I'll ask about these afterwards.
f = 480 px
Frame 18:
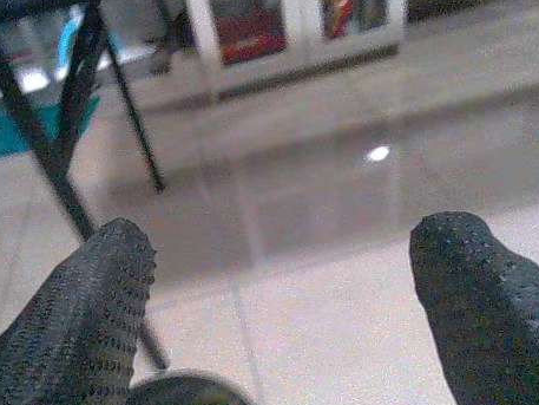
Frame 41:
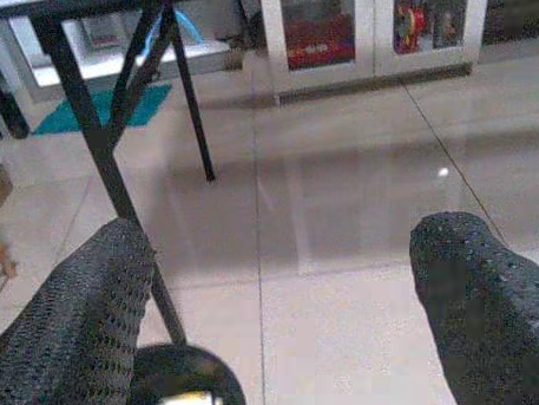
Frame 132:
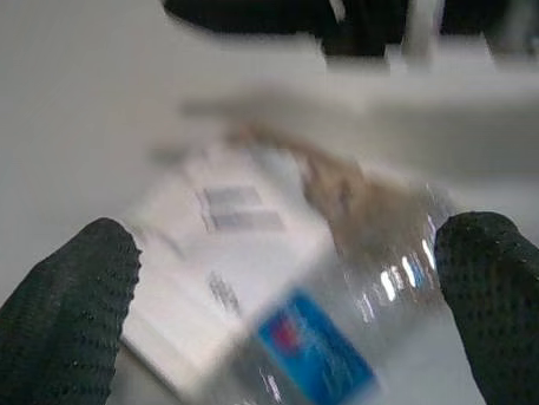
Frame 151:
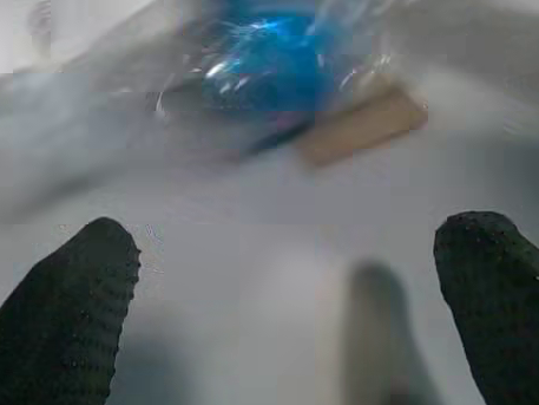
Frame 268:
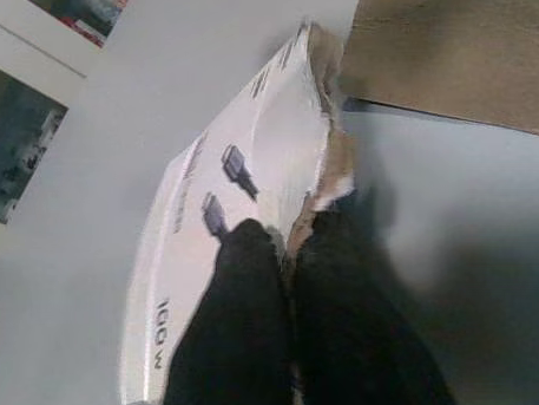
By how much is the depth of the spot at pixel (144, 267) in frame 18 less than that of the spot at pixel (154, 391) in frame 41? 24.4 inches
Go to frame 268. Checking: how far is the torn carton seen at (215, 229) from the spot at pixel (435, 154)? 2.5 inches
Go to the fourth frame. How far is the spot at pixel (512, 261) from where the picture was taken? 3.1 inches
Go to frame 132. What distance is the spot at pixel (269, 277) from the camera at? 9.8 inches
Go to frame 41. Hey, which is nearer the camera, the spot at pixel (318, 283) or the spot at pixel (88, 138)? The spot at pixel (88, 138)
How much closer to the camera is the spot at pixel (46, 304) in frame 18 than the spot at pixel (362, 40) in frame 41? 58.7 inches
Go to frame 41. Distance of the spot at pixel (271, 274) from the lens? 42.1 inches
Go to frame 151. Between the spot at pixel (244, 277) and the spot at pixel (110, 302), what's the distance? 1.9 inches
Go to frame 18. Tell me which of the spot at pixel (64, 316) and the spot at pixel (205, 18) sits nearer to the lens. The spot at pixel (64, 316)
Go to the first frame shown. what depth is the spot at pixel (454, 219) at 3.7 inches
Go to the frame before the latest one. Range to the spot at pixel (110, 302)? 3.2 inches
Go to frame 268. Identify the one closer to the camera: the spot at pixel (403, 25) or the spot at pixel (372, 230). The spot at pixel (372, 230)
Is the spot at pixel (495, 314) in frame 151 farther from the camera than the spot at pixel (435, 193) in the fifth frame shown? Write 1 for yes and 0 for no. 0
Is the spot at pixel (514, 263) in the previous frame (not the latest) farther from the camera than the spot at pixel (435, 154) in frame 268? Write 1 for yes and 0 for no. 0
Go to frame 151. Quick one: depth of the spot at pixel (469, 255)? 3.5 inches
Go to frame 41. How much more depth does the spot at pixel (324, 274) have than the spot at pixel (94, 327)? 38.6 inches
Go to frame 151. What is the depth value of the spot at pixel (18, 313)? 2.6 inches
